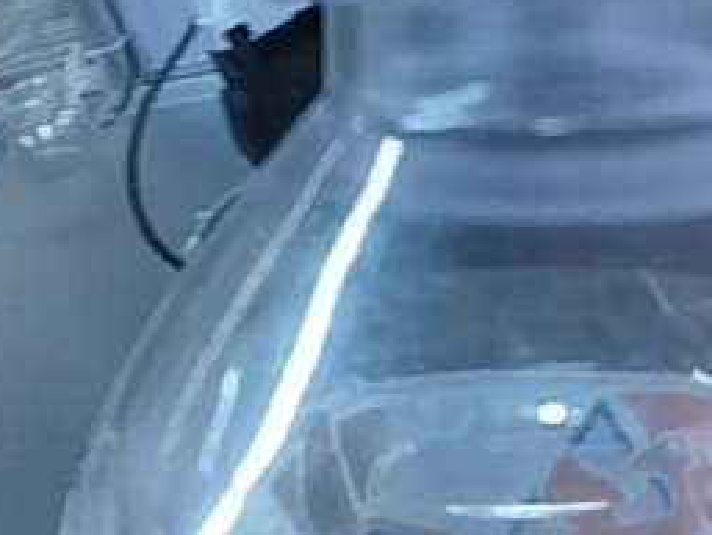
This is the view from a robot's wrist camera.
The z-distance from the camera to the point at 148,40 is 75.6cm.
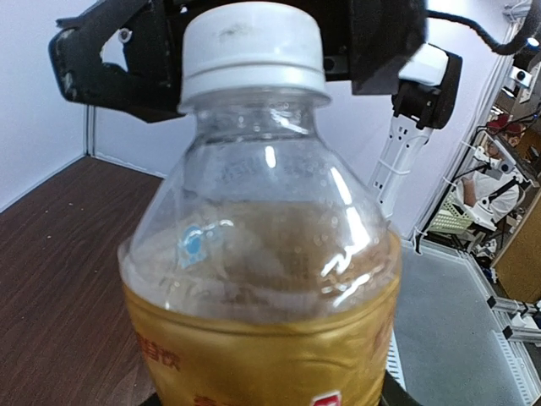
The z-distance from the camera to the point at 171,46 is 9.6cm.
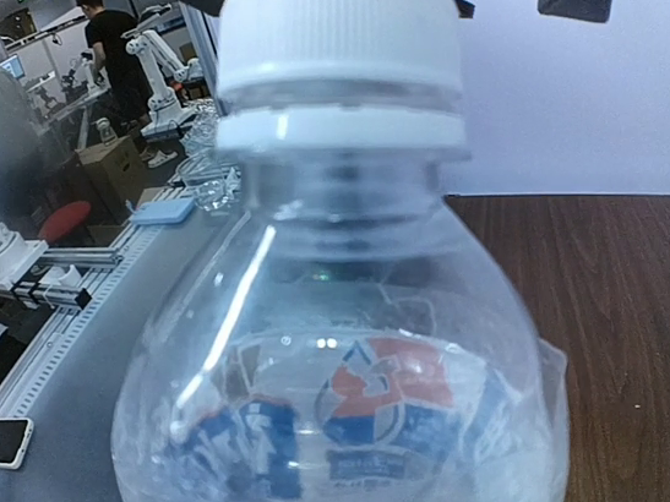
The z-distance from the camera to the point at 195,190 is 81.5cm.
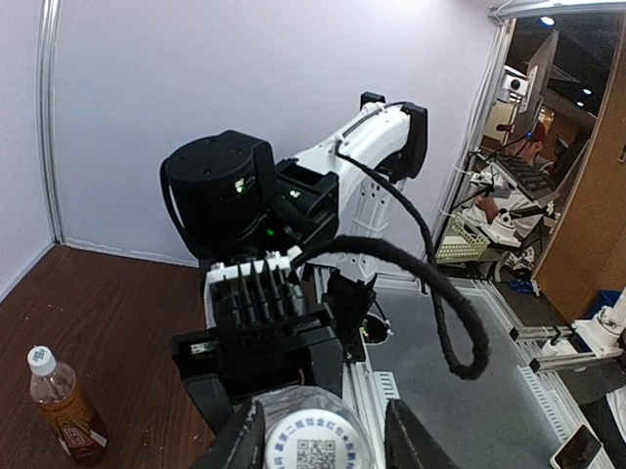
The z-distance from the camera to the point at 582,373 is 67.0cm.
